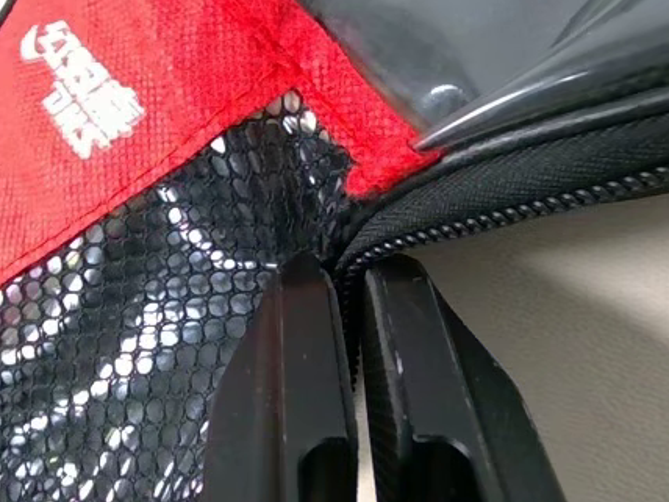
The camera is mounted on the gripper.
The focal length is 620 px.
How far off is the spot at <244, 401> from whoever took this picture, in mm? Approximately 66 mm
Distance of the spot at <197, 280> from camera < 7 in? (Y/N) Y
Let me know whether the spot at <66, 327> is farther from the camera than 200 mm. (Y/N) N
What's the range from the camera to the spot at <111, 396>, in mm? Approximately 103 mm
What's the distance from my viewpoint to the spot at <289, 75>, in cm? Approximately 9.7 cm
